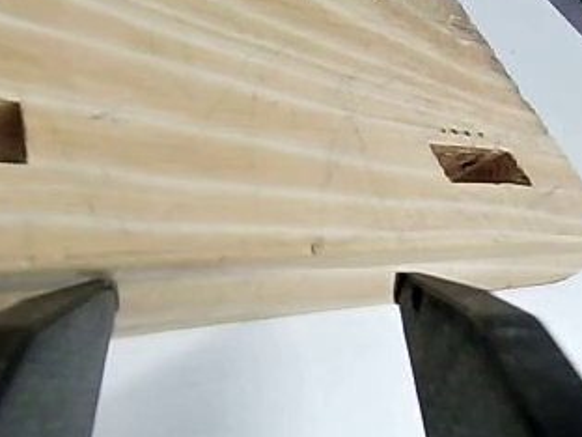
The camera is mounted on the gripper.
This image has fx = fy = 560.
Along the viewing direction, how far away is the spot at <127, 253>, in cm? Spell it out.
=> ten centimetres
Along the viewing direction, how far away is the spot at <84, 4>, in cm? Spell it out.
=> thirteen centimetres
Along the viewing direction, how far away is the spot at <549, 365>, in cm? Spell it out.
=> seven centimetres
Along the viewing direction, how far away is the spot at <439, 404>, in cm? Spell it out.
=> nine centimetres
Along the viewing direction, how far away is the spot at <463, 56>, in cm? Spell it out.
=> twenty-two centimetres
Along the viewing direction, how far away is the spot at <165, 340>, in cm? Spell it out.
=> thirteen centimetres
Report the depth value at the spot at <202, 251>. Report lengths in cm. Spell it out.
=> ten centimetres
